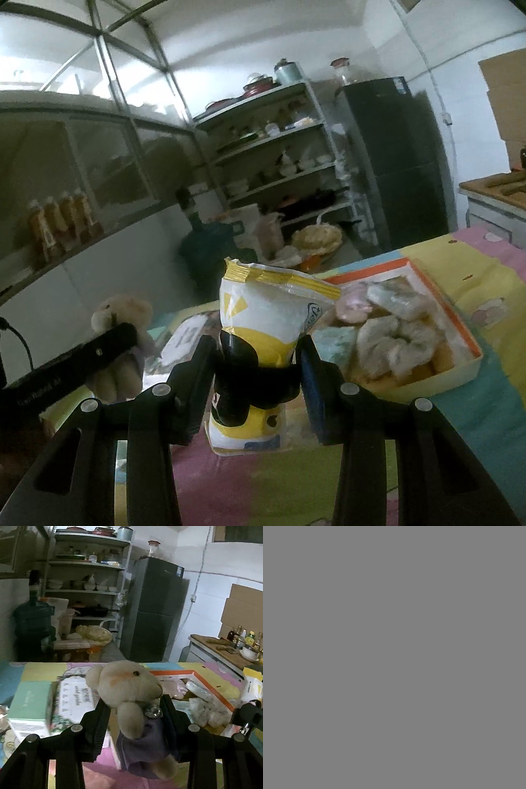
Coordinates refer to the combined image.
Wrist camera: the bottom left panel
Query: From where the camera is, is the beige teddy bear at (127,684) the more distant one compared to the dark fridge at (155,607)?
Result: No.
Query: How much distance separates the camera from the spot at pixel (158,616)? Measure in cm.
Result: 203.5 centimetres.
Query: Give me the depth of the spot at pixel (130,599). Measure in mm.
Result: 2090 millimetres.
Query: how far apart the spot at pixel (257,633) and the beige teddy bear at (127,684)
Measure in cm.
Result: 158.3 centimetres.
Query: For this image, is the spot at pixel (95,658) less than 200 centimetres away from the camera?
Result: Yes.
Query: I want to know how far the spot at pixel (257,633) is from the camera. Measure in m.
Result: 1.109 metres.
